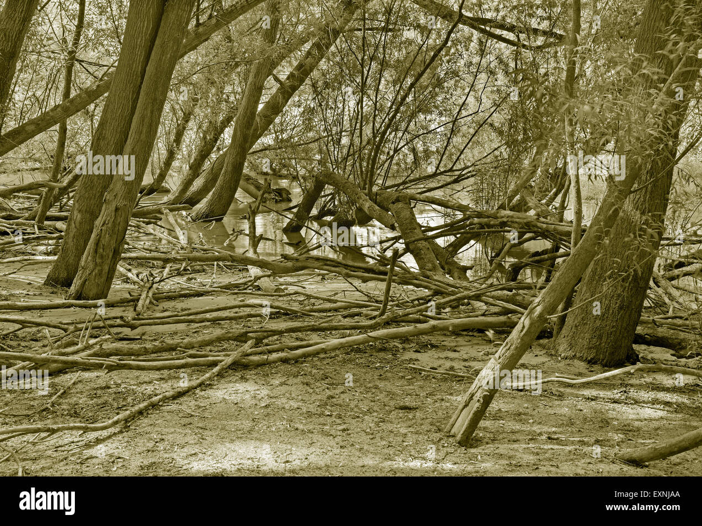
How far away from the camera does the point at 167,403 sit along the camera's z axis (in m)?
3.57

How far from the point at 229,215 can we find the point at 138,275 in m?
7.19

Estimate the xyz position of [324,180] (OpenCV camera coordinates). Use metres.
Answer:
(-0.37, -1.15, 8.84)

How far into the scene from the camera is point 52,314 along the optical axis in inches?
205

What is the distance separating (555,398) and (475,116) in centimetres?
712

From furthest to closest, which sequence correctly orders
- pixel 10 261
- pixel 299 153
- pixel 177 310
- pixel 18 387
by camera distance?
pixel 299 153 > pixel 10 261 > pixel 177 310 > pixel 18 387

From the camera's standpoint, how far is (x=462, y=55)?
9.75 metres

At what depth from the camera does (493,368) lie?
3113 millimetres

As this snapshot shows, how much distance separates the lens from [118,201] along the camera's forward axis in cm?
562

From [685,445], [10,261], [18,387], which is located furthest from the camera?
[10,261]

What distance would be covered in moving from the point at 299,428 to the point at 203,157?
9606 millimetres

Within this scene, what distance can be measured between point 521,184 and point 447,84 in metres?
3.56

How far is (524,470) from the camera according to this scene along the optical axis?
2.81m

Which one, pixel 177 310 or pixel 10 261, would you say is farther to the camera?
pixel 10 261

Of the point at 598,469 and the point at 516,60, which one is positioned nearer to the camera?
the point at 598,469

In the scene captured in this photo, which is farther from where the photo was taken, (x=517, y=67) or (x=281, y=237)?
(x=281, y=237)

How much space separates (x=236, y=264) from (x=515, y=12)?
16.8 ft

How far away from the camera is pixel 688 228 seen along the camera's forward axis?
5103 mm

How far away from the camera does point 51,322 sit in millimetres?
4414

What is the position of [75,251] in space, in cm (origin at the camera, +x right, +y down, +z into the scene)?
(-259, -11, 602)

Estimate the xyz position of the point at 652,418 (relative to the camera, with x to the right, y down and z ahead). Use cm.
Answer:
(170, 88, 360)

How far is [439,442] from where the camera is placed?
3134mm

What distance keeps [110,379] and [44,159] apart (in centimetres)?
899
